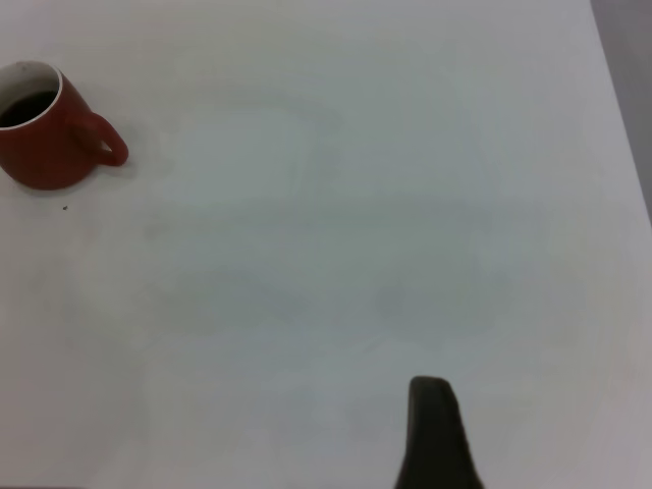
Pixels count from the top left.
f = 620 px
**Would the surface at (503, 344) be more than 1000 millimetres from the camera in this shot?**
no

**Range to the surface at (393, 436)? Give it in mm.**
459 millimetres

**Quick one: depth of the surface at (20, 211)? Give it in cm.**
56.7 centimetres

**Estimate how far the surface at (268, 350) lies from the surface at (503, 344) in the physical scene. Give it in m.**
0.187 metres

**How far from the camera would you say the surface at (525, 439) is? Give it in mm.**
456 millimetres

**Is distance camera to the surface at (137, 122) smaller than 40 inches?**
yes

